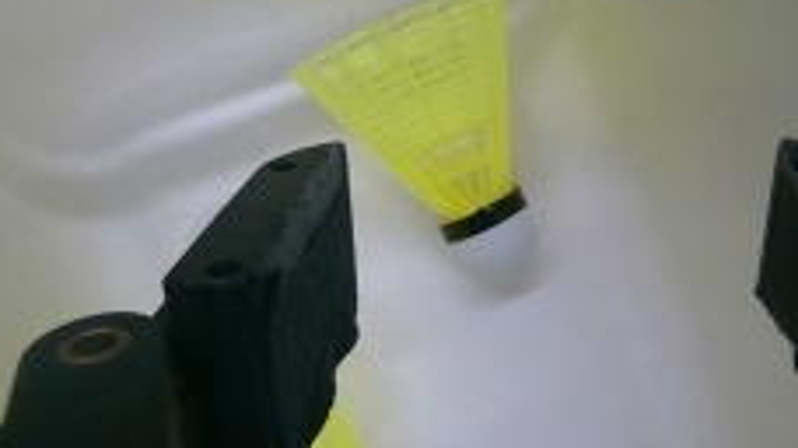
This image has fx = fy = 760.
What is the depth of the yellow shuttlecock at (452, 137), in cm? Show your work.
Physical size ≈ 5.9 cm
Opposite edges: (393, 18), (488, 209)
Size in pixels = √((488 − 393)² + (209 − 18)²) = 213 px
Distance = focal length × physical size / size in pixels = 760 × 5.9 / 213 = 21.1 cm
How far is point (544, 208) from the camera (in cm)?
24.2
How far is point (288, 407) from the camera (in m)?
0.080
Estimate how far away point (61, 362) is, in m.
0.070
